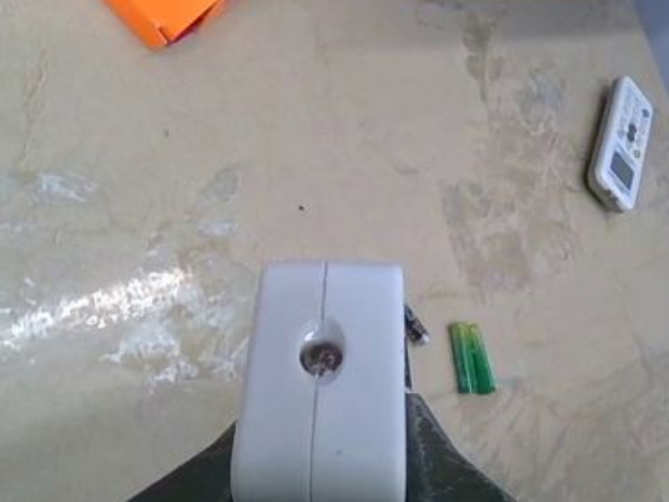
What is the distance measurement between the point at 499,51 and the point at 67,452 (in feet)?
1.36

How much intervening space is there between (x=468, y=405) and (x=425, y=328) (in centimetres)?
5.7

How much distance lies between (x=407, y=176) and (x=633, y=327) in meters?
0.25

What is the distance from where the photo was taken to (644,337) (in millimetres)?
561

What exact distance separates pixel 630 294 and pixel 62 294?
17.44 inches

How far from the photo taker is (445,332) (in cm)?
42.5

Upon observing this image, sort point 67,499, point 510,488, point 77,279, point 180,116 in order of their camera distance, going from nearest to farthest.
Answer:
point 67,499 → point 77,279 → point 180,116 → point 510,488

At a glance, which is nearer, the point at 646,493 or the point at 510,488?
the point at 510,488

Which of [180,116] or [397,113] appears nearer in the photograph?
[180,116]

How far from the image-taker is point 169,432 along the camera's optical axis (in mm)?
309

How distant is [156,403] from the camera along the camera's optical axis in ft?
1.02

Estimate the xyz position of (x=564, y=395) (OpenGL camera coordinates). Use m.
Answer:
(0.161, -0.101, -0.479)

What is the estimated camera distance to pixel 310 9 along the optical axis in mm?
429

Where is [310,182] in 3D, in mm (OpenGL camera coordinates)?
(-12, 38, -394)

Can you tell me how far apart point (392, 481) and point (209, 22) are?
34.1 centimetres

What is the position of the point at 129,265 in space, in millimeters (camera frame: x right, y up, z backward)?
(-90, -7, -320)

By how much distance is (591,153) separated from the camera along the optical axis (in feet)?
1.91

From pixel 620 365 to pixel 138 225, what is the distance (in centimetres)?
38.5

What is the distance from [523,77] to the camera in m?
0.55

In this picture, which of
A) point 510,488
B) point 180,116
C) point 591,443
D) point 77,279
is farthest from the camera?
point 591,443

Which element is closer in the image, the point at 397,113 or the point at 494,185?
the point at 397,113

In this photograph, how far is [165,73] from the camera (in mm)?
357

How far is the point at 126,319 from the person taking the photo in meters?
0.31
